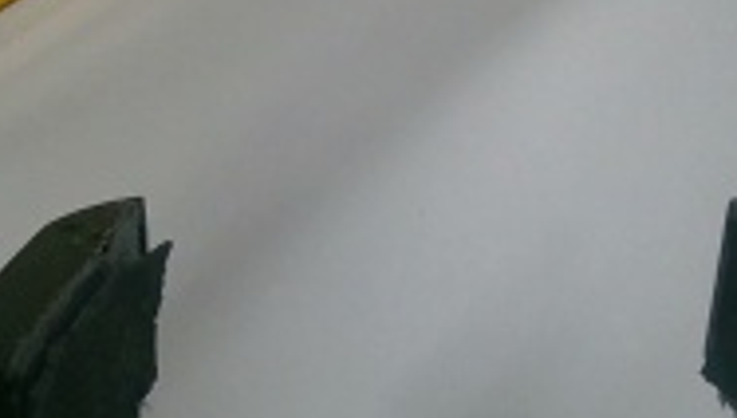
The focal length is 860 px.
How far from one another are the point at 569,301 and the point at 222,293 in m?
0.08

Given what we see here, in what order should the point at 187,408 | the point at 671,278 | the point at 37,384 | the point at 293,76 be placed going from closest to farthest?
the point at 37,384, the point at 187,408, the point at 671,278, the point at 293,76

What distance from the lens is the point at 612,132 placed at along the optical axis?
0.23 metres

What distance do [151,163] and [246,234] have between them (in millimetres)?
33

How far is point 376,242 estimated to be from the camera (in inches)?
8.11

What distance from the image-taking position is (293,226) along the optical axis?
0.682 ft

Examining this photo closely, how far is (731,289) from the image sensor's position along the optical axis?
94 millimetres

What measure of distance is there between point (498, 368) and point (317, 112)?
0.277 feet

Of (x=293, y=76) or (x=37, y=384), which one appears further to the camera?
(x=293, y=76)

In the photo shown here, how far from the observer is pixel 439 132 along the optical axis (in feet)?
0.74

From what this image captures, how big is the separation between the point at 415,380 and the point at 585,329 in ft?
0.13

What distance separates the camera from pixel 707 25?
251 millimetres

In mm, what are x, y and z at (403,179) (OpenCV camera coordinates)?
(9, -8, 217)

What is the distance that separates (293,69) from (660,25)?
0.11 metres

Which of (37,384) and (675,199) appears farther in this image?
(675,199)

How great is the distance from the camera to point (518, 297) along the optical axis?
198mm

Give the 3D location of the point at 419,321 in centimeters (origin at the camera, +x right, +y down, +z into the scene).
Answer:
(1.2, 2.5, 19.4)

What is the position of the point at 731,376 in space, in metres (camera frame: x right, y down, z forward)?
(0.040, 0.018, 0.094)

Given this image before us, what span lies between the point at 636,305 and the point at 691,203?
0.114 ft

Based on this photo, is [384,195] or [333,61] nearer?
[384,195]

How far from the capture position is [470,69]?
239mm

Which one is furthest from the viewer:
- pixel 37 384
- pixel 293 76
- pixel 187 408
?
pixel 293 76

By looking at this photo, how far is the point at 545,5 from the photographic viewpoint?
0.25 meters
